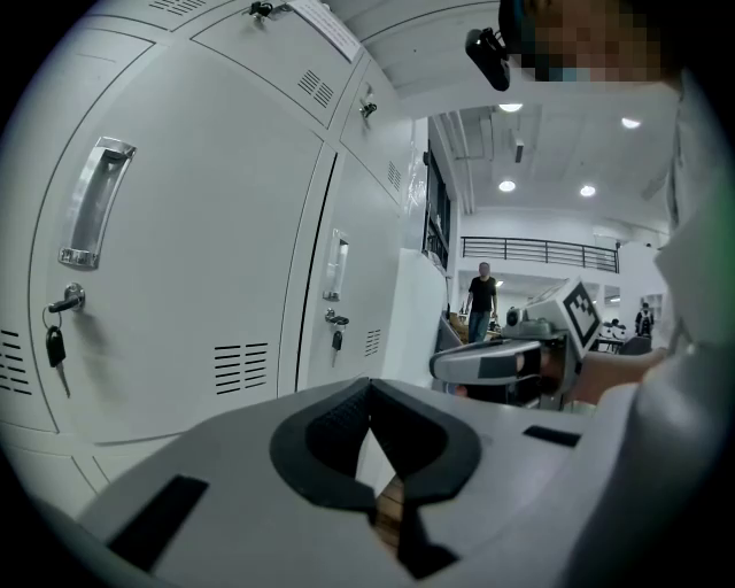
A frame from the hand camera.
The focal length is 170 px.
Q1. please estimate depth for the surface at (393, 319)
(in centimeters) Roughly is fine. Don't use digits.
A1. forty-seven centimetres

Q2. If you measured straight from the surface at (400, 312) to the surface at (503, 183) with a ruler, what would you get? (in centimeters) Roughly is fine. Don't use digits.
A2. five hundred eighty-one centimetres

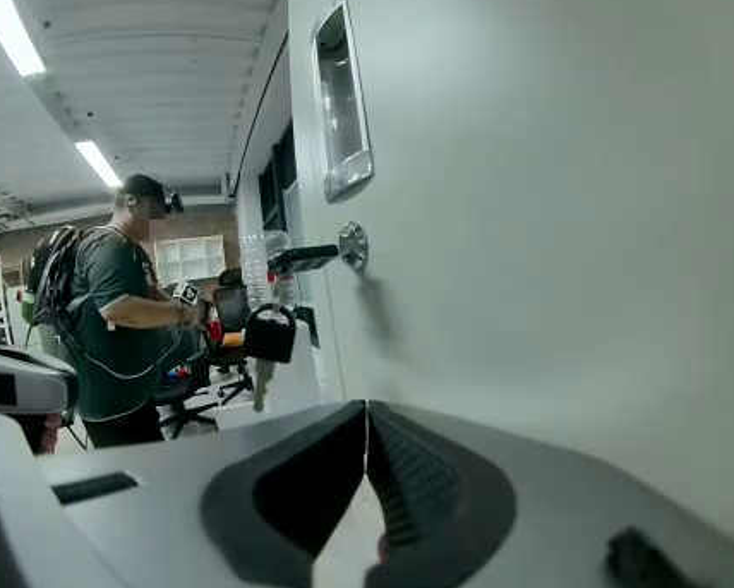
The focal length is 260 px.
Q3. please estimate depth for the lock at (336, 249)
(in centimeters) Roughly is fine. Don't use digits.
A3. eleven centimetres

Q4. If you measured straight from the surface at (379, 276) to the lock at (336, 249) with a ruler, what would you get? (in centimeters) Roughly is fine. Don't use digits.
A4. two centimetres

